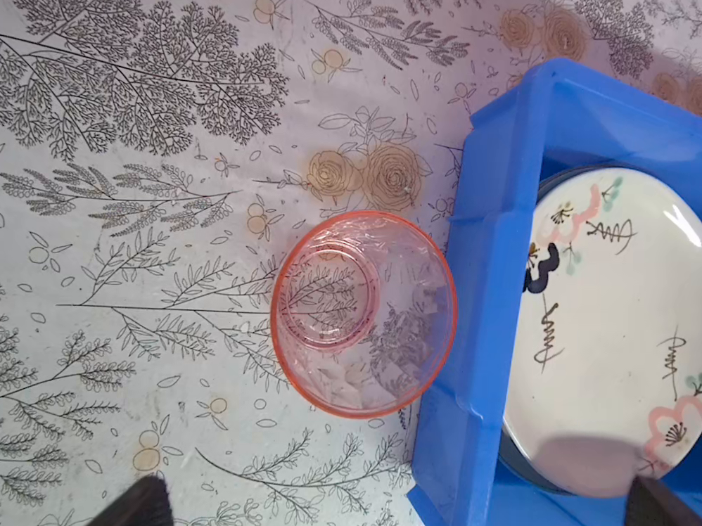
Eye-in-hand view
left or right of the gripper, the pale plate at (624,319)?
A: right B: left
A
How far ahead of your fingertips is the pale plate, counting only the way the gripper faces?
A: 41.9 cm B: 172.1 cm C: 20.7 cm D: 84.9 cm
C
